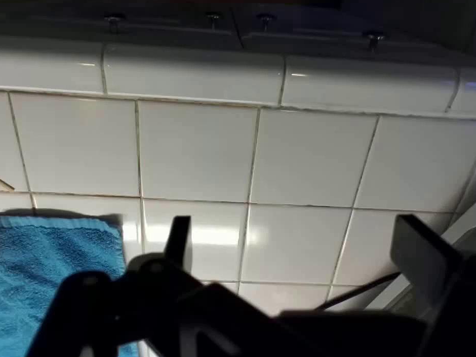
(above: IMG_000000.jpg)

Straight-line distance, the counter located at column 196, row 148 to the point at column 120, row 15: 16.1 centimeters.
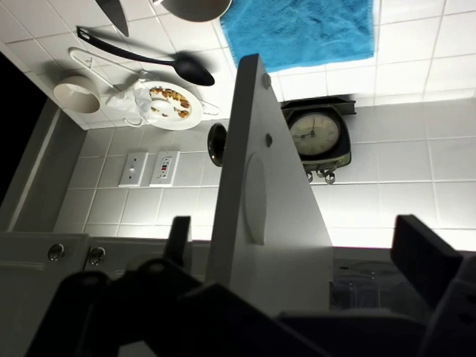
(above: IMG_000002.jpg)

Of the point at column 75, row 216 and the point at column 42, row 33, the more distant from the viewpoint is the point at column 75, row 216.
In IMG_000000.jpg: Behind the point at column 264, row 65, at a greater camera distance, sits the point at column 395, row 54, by 5.0 centimeters.
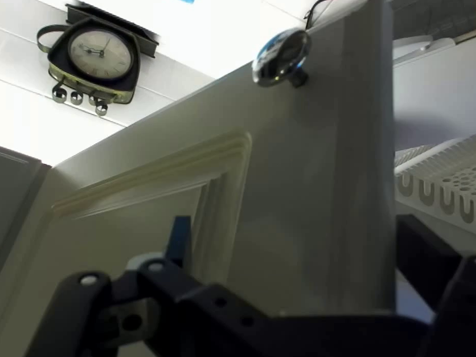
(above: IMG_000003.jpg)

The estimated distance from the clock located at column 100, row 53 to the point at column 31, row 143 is 23.8 centimeters.
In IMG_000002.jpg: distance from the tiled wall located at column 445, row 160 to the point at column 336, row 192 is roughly 25.5 centimeters
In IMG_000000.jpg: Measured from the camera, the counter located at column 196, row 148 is 36.4 centimeters away.
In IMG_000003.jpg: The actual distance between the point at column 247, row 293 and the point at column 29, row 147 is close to 70.3 centimeters.
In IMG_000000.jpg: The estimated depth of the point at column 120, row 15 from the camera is 38.3 centimeters.
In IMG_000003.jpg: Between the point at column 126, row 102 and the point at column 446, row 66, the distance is 60.7 centimeters.
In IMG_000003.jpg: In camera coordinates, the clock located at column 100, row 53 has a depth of 79.5 centimeters.
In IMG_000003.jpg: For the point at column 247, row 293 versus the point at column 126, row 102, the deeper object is the point at column 126, row 102.
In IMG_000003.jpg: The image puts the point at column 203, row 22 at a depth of 81.4 centimeters.
